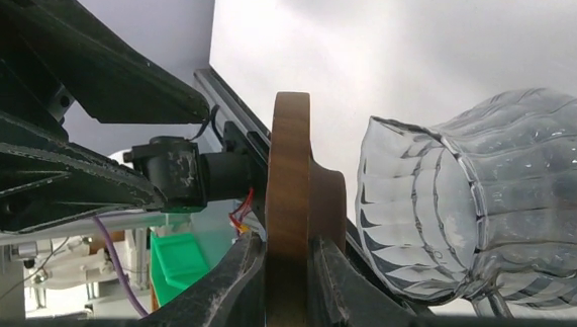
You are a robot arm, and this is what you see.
<question>From where this photo was taken, how far away is the spot at pixel (61, 3), in meters?</question>
<answer>About 0.190 meters.</answer>
<question>Tell me the distance between the spot at pixel (169, 165) and the spot at pixel (250, 127). In meters, please.</question>
<answer>About 0.135 meters.</answer>
<question>Along the viewing direction, how far away is the spot at pixel (268, 85), in meters?</question>
<answer>About 0.530 meters.</answer>
<question>For this photo, is the spot at pixel (274, 321) or the spot at pixel (250, 127) closer to the camera?</question>
<answer>The spot at pixel (274, 321).</answer>
